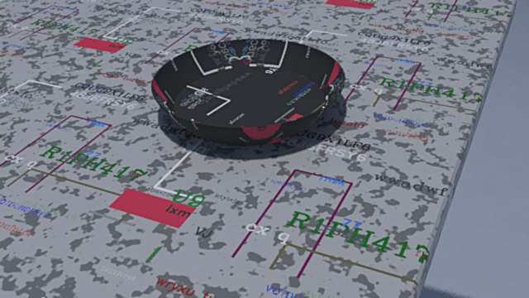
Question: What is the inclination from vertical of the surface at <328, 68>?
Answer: 31 deg

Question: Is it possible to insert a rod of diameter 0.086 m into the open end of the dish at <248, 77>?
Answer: yes

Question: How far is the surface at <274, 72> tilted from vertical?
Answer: 88 deg

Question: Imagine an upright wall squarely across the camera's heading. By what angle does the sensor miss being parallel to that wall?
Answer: 33 deg

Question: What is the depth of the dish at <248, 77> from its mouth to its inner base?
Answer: 0.021 m

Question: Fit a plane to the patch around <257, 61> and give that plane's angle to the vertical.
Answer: 39 deg

